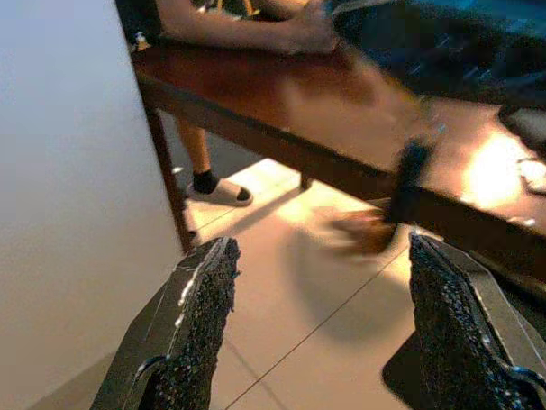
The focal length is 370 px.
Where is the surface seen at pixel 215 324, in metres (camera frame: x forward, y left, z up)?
(0.086, 0.013, -0.028)

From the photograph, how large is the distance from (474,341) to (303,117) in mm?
441

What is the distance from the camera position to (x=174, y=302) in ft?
0.26

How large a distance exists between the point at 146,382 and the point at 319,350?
0.93 meters

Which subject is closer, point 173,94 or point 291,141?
point 291,141

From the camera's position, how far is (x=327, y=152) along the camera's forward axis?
0.44 meters

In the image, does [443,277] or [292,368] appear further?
[292,368]

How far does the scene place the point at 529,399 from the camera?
0.196 feet

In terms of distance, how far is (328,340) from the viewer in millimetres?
938

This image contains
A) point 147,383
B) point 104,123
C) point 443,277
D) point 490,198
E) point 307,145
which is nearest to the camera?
point 147,383

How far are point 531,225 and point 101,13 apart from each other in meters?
0.57

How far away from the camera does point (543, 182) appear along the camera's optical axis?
365 mm

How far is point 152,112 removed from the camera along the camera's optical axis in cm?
65.0

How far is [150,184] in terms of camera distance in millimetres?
688

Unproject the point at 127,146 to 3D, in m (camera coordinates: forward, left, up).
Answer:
(0.615, 0.243, 0.098)

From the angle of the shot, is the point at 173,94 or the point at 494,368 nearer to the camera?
the point at 494,368

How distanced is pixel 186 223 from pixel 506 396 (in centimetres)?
84.5

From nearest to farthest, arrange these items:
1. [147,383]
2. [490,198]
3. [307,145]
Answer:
[147,383] → [490,198] → [307,145]

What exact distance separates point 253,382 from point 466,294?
903 mm

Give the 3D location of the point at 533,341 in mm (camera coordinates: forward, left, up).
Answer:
(67, -49, -26)

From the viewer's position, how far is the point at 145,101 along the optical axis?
64.6 centimetres

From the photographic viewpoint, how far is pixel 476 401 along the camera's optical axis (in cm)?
6.5
